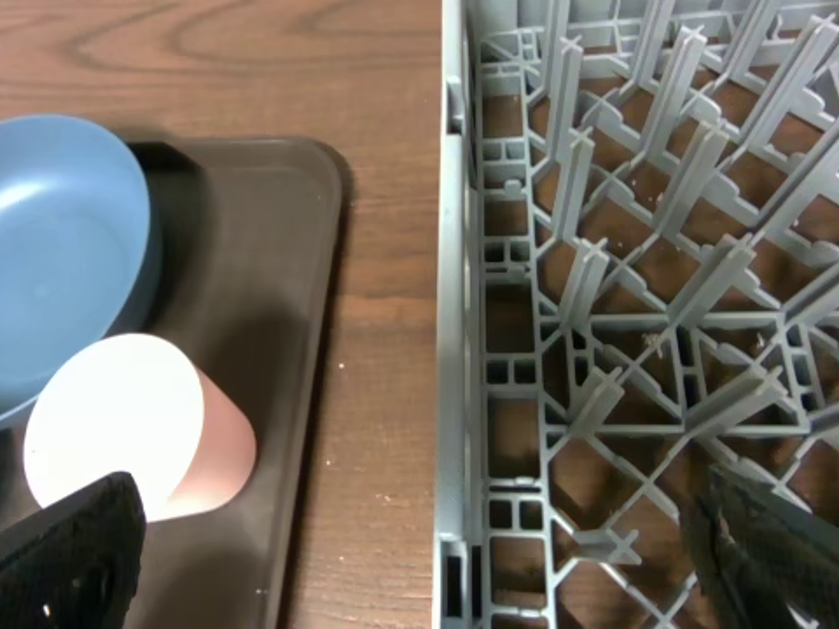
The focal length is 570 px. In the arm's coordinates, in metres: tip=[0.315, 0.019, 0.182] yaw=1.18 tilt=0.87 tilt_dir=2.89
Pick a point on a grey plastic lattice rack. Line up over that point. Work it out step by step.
Grey plastic lattice rack: pixel (700, 299)
Where the gripper would land: (451, 543)
Error right in the picture ≈ 0.108 m
Error up in the picture ≈ 0.103 m
Picture right, in the arm's axes = (cos(yaw), sin(yaw)) = (cos(1.18), sin(1.18)) = (0.381, 0.925)
Picture up, in the arm's axes = (-sin(yaw), cos(yaw)) = (-0.925, 0.381)
Move = error right × picture right + error up × picture up = 0.108 × (0.381, 0.925) + 0.103 × (-0.925, 0.381) = (-0.054, 0.139) m
Goal = tip + move = (0.315, 0.019) + (-0.054, 0.139) = (0.261, 0.158) m
Distance to move = √((-0.054)² + 0.139²) = 0.149 m
Lined up before moving (within 0.02 m)? 0.149 ≥ 0.02, so no
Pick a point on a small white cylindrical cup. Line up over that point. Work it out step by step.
Small white cylindrical cup: pixel (133, 416)
Where the gripper would land: (451, 543)
Error right in the picture ≈ -0.126 m
Error up in the picture ≈ 0.046 m
Picture right, in the arm's axes = (cos(yaw), sin(yaw)) = (cos(1.18), sin(1.18)) = (0.381, 0.925)
Picture up, in the arm's axes = (-sin(yaw), cos(yaw)) = (-0.925, 0.381)
Move = error right × picture right + error up × picture up = -0.126 × (0.381, 0.925) + 0.046 × (-0.925, 0.381) = (-0.091, -0.099) m
Goal = tip + move = (0.315, 0.019) + (-0.091, -0.099) = (0.224, -0.080) m
Distance to move = √((-0.091)² + (-0.099)²) = 0.134 m
Lined up before moving (within 0.02 m)? 0.134 ≥ 0.02, so no
